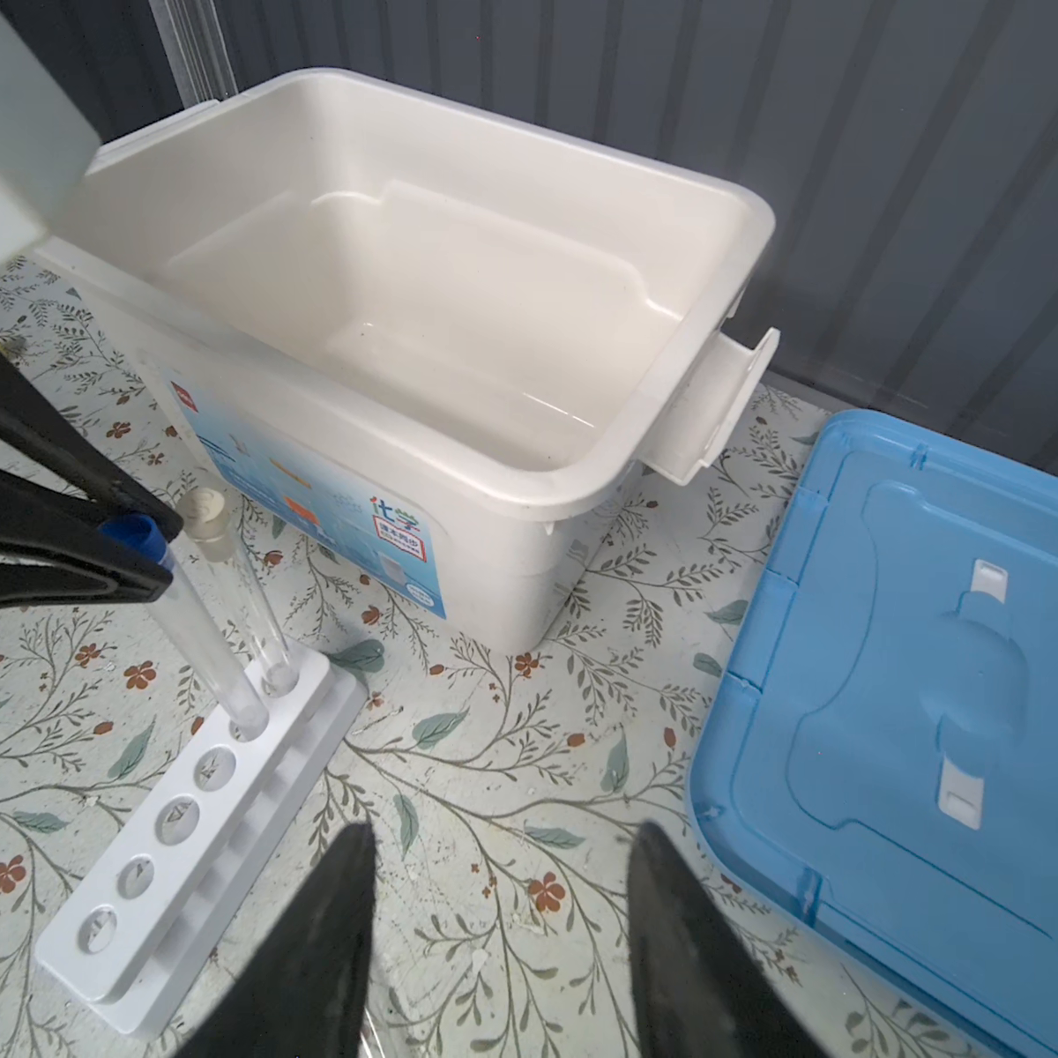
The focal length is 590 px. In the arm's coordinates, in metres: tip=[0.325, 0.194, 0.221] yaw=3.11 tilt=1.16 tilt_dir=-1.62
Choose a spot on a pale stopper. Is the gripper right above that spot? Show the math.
Pale stopper: pixel (204, 510)
Going straight down, the gripper lands at: (481, 974)
Error right in the image ≈ -0.092 m
Error up in the image ≈ 0.104 m
Image right, in the arm's axes = (cos(yaw), sin(yaw)) = (cos(3.11), sin(3.11)) = (-1.000, 0.032)
Image up, in the arm's axes = (-sin(yaw), cos(yaw)) = (-0.032, -1.000)
Move = error right × image right + error up × image up = -0.092 × (-1.000, 0.032) + 0.104 × (-0.032, -1.000) = (0.089, -0.107) m
New position = tip + move = (0.325, 0.194) + (0.089, -0.107) = (0.414, 0.087) m
Length of the move = √(0.089² + (-0.107)²) = 0.139 m
Lined up (within 0.02 m)? 0.139 ≥ 0.02, so no
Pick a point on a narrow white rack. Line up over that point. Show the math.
Narrow white rack: pixel (198, 826)
Going straight down, the gripper lands at: (481, 974)
Error right in the image ≈ -0.116 m
Error up in the image ≈ 0.044 m
Image right, in the arm's axes = (cos(yaw), sin(yaw)) = (cos(3.11), sin(3.11)) = (-1.000, 0.032)
Image up, in the arm's axes = (-sin(yaw), cos(yaw)) = (-0.032, -1.000)
Move = error right × image right + error up × image up = -0.116 × (-1.000, 0.032) + 0.044 × (-0.032, -1.000) = (0.115, -0.048) m
New position = tip + move = (0.325, 0.194) + (0.115, -0.048) = (0.440, 0.146) m
Length of the move = √(0.115² + (-0.048)²) = 0.125 m
Already lined up (within 0.02 m)? 0.125 ≥ 0.02, so no
